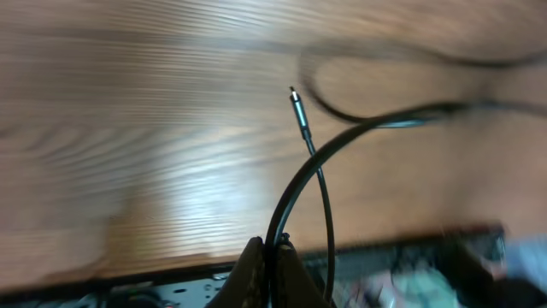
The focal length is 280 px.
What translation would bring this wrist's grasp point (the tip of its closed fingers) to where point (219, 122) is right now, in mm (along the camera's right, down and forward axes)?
(-60, -69, 209)

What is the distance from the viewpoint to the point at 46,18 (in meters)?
0.227

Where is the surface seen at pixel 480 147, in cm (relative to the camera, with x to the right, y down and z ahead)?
(32.3, -1.1, 43.1)

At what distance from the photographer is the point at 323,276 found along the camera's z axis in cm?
42.7

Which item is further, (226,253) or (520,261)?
(520,261)

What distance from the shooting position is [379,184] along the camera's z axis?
40.8 cm

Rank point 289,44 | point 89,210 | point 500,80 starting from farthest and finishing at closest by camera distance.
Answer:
point 500,80
point 89,210
point 289,44

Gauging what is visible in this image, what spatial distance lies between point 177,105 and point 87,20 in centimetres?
10.1

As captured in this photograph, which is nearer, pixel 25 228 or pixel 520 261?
pixel 25 228

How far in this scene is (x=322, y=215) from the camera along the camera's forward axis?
40.6 cm

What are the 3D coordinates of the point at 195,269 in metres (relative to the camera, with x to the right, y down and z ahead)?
(-0.111, 0.160, 0.387)

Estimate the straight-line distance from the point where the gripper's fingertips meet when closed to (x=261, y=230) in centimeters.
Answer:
30.3

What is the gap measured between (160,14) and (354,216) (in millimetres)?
360

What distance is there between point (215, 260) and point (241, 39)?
0.292 m

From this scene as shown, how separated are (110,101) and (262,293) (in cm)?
26.2

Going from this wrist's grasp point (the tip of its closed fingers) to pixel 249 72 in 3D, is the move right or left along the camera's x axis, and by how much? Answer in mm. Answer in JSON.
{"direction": "left", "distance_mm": 25}

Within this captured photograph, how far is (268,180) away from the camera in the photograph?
355mm

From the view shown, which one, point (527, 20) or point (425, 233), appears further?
point (425, 233)

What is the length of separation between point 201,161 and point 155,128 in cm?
6.1

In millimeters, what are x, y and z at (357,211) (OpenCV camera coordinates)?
(126, 87, 421)

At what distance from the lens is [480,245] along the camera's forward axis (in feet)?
1.674

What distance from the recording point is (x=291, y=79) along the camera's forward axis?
0.304 metres

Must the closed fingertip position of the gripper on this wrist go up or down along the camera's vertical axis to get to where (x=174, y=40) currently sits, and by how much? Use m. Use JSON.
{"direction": "up", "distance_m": 0.140}

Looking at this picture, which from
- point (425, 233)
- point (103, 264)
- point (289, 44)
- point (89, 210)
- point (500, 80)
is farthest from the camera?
point (425, 233)

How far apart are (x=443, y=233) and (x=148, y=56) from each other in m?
0.541

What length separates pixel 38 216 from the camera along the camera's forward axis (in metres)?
0.297

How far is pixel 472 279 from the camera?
39.5 cm
